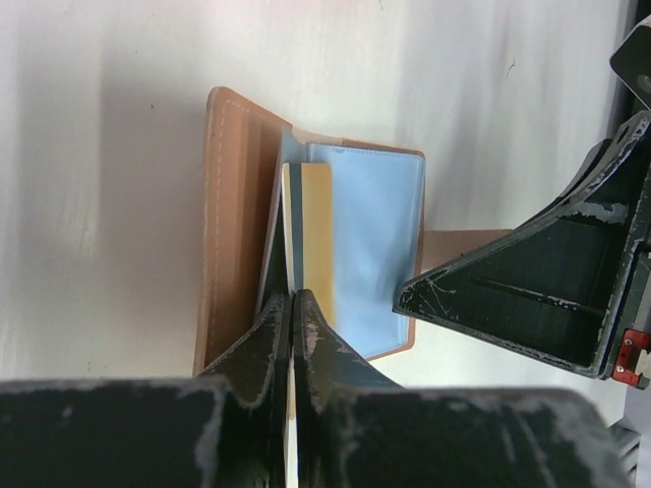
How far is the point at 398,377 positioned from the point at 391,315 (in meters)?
0.043

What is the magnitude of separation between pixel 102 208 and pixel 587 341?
0.180 m

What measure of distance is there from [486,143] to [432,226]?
0.240 ft

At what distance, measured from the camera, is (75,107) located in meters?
0.123

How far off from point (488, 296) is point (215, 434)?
175 mm

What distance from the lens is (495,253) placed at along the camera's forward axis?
187 millimetres

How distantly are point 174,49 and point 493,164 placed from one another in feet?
0.700

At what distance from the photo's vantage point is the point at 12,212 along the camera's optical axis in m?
0.115

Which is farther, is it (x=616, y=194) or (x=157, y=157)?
(x=616, y=194)

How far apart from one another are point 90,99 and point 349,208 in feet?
0.349

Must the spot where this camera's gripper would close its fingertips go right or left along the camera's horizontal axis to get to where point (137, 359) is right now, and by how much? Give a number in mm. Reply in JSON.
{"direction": "left", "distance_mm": 52}

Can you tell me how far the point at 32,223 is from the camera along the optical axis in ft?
0.388

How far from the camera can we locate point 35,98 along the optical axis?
116mm

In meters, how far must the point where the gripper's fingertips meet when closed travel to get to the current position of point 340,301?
0.049

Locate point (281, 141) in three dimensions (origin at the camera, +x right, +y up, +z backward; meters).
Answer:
(-0.016, 0.036, -0.153)

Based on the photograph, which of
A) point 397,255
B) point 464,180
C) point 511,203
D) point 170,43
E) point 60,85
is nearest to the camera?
point 60,85

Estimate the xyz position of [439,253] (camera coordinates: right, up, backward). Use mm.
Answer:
(64, -5, -250)

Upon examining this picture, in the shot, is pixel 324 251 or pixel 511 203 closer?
pixel 324 251

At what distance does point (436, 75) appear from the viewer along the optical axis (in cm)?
23.7

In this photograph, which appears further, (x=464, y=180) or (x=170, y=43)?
(x=464, y=180)

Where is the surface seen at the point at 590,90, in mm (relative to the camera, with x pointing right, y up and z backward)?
(223, 129, -383)

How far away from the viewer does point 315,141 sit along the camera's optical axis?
178 mm

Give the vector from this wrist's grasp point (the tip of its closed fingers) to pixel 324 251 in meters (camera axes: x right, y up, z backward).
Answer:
(0.011, 0.016, -0.012)

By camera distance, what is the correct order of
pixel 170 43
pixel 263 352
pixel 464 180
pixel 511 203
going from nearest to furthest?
pixel 263 352, pixel 170 43, pixel 464 180, pixel 511 203

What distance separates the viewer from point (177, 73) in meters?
0.143

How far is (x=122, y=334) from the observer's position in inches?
5.43

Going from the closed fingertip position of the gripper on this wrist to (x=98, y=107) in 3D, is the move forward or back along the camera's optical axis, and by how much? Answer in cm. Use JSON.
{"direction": "back", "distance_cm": 2.2}
